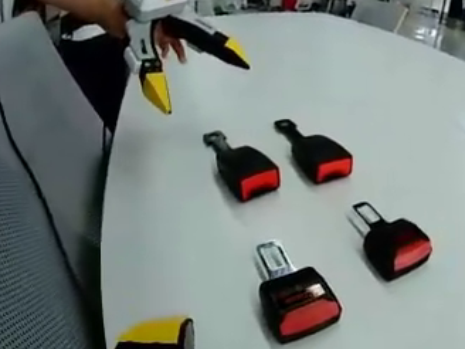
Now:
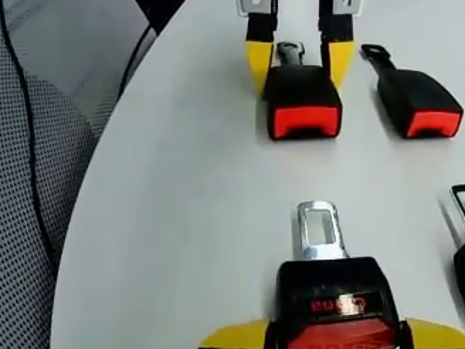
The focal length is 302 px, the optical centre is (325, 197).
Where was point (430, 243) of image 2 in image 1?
[347, 245]
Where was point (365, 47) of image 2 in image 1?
[277, 123]
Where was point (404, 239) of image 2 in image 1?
[330, 246]
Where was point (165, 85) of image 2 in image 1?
[136, 177]
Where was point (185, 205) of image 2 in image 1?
[185, 256]
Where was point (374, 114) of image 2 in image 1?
[293, 171]
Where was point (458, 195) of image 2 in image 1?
[358, 209]
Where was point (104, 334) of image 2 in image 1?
out of view
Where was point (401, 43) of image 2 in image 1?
[303, 110]
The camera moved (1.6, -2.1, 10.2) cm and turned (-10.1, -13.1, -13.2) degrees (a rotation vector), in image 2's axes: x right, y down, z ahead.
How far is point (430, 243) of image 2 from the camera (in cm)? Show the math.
Same point in image 1: (347, 245)
Lens distortion: too large to triangulate
Depth: about 17.1 cm
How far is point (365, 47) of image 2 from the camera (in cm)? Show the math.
Same point in image 1: (277, 123)
Lens distortion: too large to triangulate
Depth: about 30.7 cm
